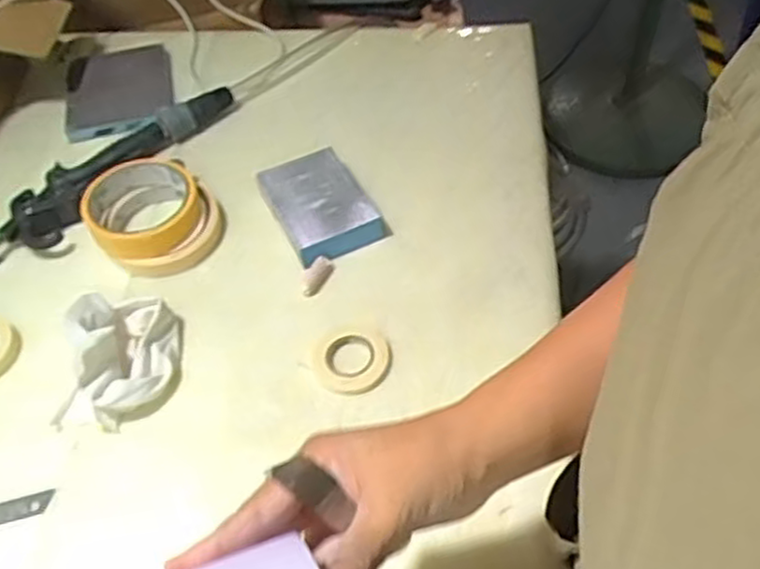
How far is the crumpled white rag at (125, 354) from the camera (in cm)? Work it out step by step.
Edges: (104, 297), (104, 431)
Physical size ≈ 9.3 cm
Size in pixels = 431 - 297 = 134 px
Focal length ≈ 740 px
Distance from the camera = focal length × physical size / size in pixels = 740 × 9.3 / 134 = 51.4 cm
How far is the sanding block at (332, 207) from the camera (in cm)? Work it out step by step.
Edges: (296, 159), (351, 252)
Physical size ≈ 9.0 cm
Size in pixels = √((351 - 296)² + (252 - 159)²) = 108 px
Distance from the camera = focal length × physical size / size in pixels = 740 × 9.0 / 108 = 61.7 cm
